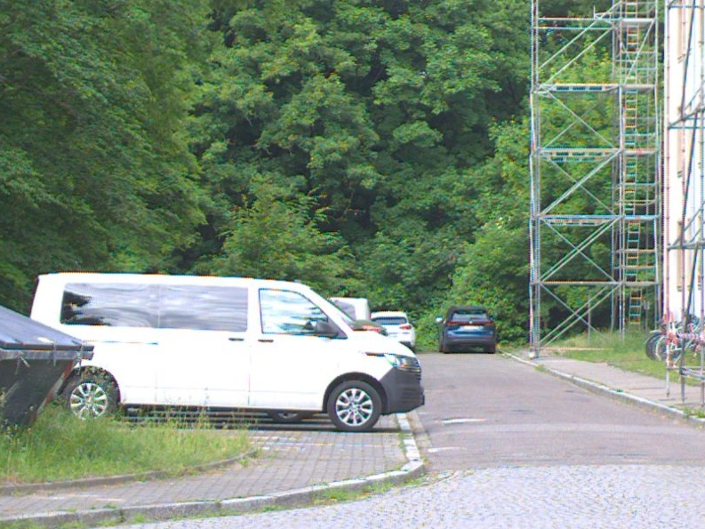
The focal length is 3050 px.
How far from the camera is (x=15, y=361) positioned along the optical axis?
83.7 feet

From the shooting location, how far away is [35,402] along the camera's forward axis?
2631 cm

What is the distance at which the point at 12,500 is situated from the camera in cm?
2358

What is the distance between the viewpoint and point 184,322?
39.2 metres

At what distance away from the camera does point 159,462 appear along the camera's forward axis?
26.6 m

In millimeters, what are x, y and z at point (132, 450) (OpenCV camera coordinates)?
(-1923, 1618, 26695)

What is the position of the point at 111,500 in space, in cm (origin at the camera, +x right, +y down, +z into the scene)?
(-188, 183, 2374)

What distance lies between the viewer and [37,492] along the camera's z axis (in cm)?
2460

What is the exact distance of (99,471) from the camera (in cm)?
2560

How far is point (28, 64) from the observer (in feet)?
184

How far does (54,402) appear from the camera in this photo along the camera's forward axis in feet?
87.6

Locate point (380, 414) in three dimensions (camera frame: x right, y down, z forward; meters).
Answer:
(0.36, 1.91, 39.01)
